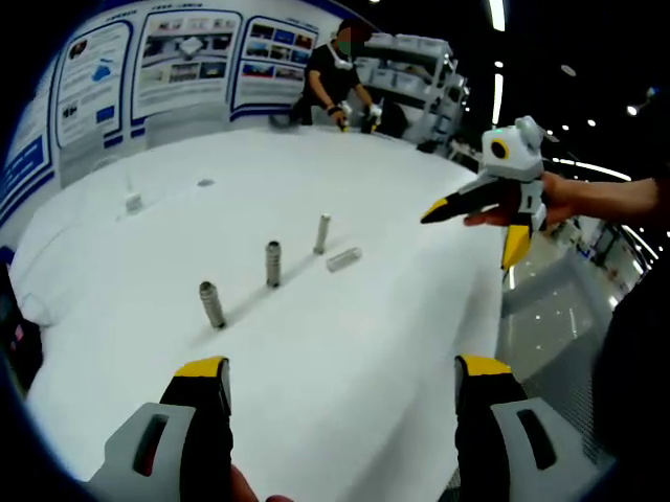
Q: What's the camera's distance to the point at x=266, y=378 (cm)?
A: 16.1 cm.
Q: I want to know how far the point at x=381, y=410 is from the point at x=266, y=378. (in cm)
A: 10.3 cm.
Q: I want to know how far the point at x=487, y=223 is from the point at x=209, y=334. (in cm)
A: 35.7 cm.
Q: What's the z-distance of the point at x=487, y=223 from the camera (cm)?
A: 25.5 cm.
